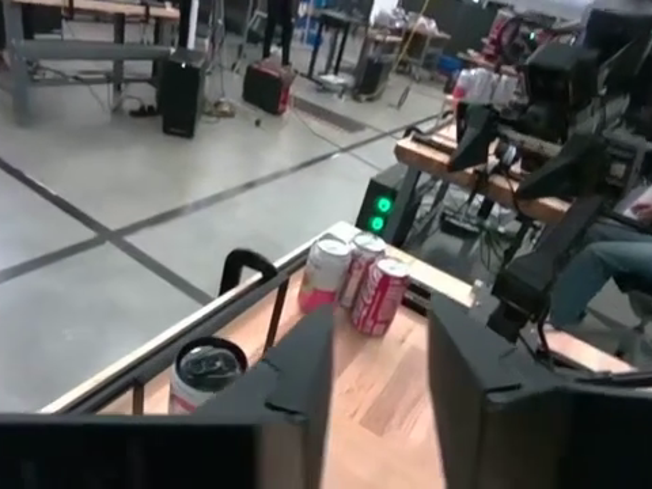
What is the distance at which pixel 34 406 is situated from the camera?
53.90 inches

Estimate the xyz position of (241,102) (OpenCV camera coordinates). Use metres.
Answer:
(-0.925, -1.546, 4.791)

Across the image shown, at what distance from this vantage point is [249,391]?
0.063 metres

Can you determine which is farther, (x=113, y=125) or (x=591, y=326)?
(x=113, y=125)

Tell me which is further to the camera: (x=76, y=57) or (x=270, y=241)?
(x=76, y=57)

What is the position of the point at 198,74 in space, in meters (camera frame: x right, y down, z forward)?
(-0.981, -1.317, 3.390)

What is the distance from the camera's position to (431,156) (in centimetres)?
179.0

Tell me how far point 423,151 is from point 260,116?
3.135 metres

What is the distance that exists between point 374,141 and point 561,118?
4.532 meters

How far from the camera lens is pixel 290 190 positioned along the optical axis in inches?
128.30

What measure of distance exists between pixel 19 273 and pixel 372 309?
1803mm

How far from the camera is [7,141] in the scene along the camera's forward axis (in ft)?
9.199

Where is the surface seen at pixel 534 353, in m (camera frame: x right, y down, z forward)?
(0.356, 0.187, 0.747)

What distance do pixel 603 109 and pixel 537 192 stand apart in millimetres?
131

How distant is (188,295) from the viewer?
2.009 metres

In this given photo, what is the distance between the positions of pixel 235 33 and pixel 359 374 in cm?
546.7

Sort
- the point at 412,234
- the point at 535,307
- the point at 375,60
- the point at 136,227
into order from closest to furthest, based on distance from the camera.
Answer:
1. the point at 535,307
2. the point at 136,227
3. the point at 412,234
4. the point at 375,60

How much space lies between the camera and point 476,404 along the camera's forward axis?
0.251 feet

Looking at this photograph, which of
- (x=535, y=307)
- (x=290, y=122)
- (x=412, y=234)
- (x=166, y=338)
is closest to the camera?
(x=166, y=338)

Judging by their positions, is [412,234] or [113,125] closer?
[412,234]

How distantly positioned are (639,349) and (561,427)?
236.0cm

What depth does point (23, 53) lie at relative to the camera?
9.471 feet

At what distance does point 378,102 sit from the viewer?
5970mm
